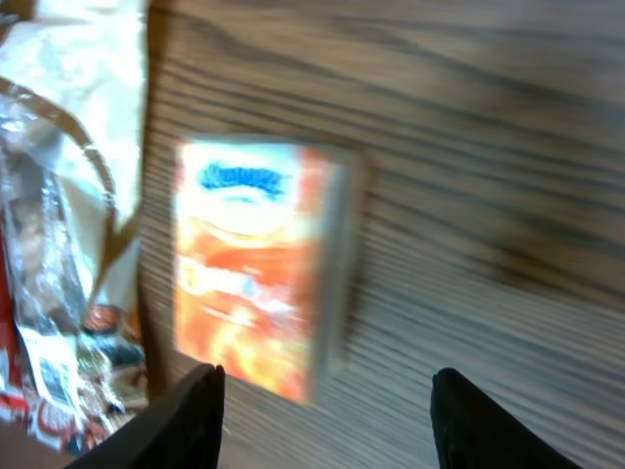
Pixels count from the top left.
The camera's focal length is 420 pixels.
**Question:** In three-dimensional space, how far apart are pixel (91, 227) and pixel (211, 134)? Tell me briefly.
**Answer:** Estimated: 0.062m.

**Question:** How far off is pixel (537, 400) from whoever took this picture? Tell me briefly.
**Answer:** The camera is 0.118m from pixel (537, 400).

**Question:** does pixel (91, 227) sit further than 0.09m away from the lens
**Answer:** yes

**Question:** Report the depth value at pixel (447, 384). Tell me briefly.
**Answer:** I'd estimate 0.083m.

